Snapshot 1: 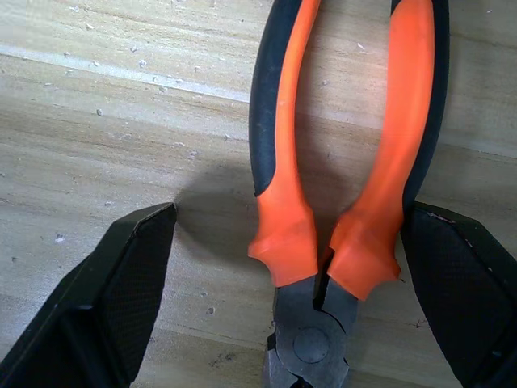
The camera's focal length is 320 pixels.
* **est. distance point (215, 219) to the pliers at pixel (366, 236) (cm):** 5
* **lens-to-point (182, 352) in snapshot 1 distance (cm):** 11
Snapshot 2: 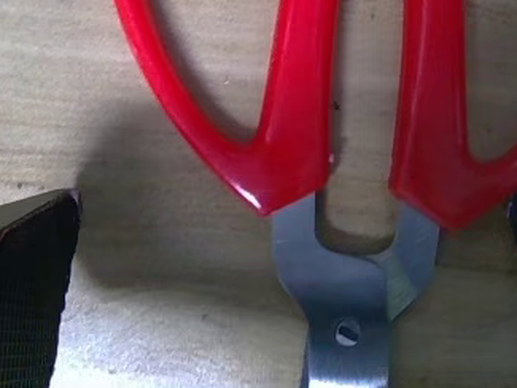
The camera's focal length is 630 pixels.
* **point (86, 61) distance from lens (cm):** 11
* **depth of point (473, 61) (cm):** 10
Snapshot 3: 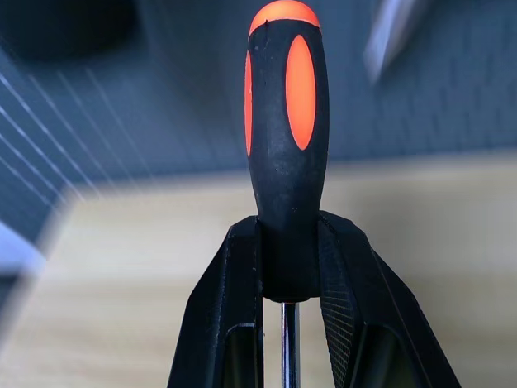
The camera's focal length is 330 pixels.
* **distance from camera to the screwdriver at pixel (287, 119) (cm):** 8
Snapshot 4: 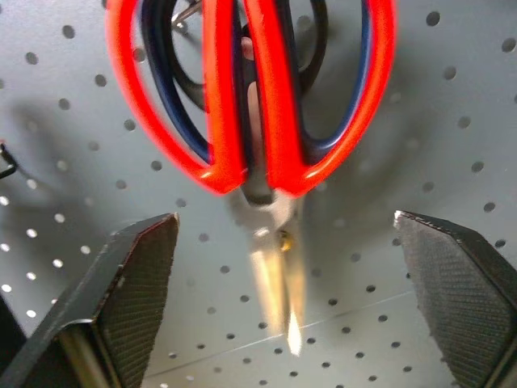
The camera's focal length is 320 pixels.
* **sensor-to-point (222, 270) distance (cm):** 20
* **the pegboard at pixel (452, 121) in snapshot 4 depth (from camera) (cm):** 15
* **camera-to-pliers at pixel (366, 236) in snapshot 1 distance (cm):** 8
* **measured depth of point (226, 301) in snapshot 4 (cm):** 21
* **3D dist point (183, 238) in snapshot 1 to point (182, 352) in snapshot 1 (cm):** 4
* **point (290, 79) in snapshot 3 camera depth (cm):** 9
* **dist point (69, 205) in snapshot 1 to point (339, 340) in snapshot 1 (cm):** 9
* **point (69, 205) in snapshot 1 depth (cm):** 11
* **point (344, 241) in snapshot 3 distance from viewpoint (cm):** 8
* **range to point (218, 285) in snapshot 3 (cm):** 7
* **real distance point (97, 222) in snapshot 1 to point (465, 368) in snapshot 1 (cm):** 11
